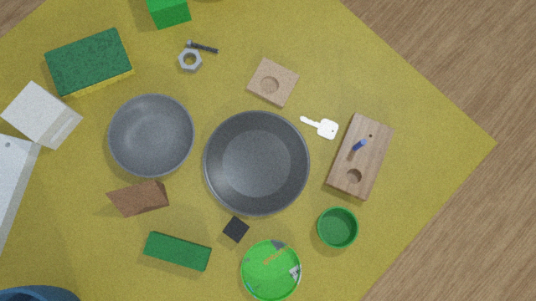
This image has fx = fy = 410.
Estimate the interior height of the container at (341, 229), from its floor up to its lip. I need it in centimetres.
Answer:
about 2.6 cm
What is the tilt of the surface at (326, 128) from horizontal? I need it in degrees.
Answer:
about 0°
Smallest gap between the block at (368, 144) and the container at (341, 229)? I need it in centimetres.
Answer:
about 2.3 cm
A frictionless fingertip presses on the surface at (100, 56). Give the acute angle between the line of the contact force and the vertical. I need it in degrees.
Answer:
about 0°
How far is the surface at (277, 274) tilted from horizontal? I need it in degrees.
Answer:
about 0°
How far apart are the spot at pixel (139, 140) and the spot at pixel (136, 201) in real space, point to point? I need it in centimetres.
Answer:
about 9.6 cm
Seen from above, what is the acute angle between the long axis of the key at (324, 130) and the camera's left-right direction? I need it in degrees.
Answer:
about 23°
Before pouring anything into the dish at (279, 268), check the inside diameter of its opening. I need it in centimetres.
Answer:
about 8.1 cm
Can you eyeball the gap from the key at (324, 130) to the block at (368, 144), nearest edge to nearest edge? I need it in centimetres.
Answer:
about 1.2 cm
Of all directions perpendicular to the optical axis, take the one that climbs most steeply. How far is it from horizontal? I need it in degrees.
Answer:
about 10°
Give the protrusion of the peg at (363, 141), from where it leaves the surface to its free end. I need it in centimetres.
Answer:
about 4.8 cm
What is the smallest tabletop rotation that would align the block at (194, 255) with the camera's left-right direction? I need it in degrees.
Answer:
about 16°
